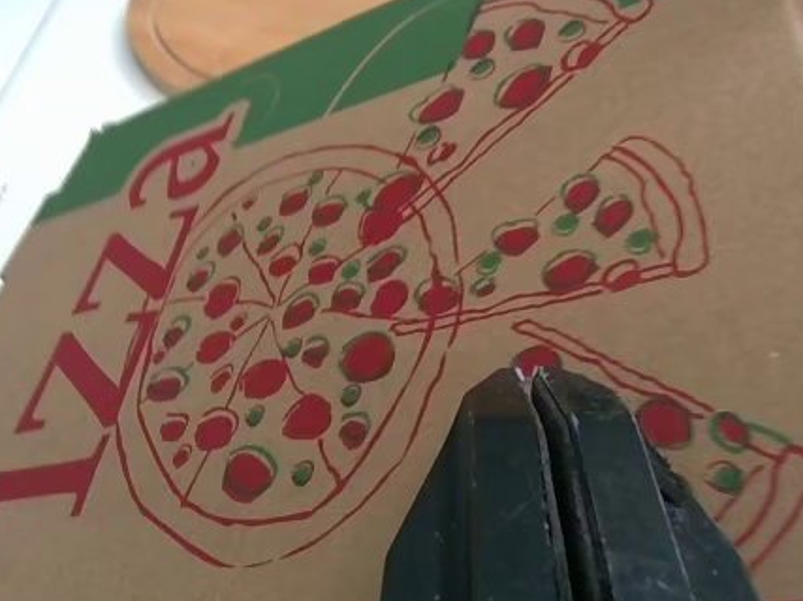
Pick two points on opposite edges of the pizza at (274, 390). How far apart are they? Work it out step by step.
True size ≈ 8.6 cm
Opposite edges: (205, 558), (375, 146)
Apparent size = √((375 − 205)² + (558 − 146)²) = 446 px
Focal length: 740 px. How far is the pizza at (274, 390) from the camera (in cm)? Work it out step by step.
Depth = focal length × true size / apparent size = 740 × 8.6 / 446 = 14.3 cm
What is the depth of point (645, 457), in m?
0.074
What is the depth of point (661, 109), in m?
0.125
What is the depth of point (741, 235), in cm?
10.6
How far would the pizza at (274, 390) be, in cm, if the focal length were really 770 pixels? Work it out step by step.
Depth = focal length × true size / apparent size = 770 × 8.6 / 446 = 14.8 cm
